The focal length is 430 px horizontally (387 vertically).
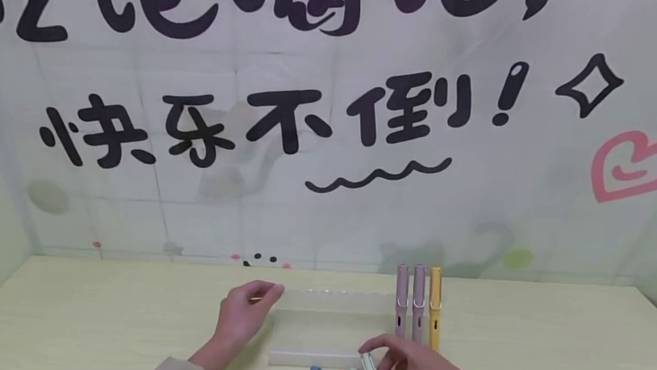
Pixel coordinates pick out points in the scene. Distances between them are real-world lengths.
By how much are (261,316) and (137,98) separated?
0.339 m

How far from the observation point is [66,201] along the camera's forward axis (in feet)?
2.040

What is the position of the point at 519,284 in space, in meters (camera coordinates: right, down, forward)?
(0.314, 0.182, 0.729)

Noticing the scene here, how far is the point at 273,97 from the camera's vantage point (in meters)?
0.543

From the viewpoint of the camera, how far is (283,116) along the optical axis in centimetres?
55.9

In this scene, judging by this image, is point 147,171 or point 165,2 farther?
point 147,171

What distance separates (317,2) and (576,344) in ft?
1.953

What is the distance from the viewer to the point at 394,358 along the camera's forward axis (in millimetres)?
504

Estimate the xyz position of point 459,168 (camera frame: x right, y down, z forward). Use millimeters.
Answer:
(182, -24, 619)

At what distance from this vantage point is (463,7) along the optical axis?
0.501 meters

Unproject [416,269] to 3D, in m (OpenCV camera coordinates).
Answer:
(0.112, 0.119, 0.556)

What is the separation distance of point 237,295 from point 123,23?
37.5 cm

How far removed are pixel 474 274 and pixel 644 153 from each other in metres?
0.297

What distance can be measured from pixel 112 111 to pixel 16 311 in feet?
1.130

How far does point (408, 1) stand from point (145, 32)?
29.8cm

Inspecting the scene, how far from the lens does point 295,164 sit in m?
0.600

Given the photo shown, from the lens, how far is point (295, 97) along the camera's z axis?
54.6 cm

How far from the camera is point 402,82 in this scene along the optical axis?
545mm

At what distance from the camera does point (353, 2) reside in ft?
1.603
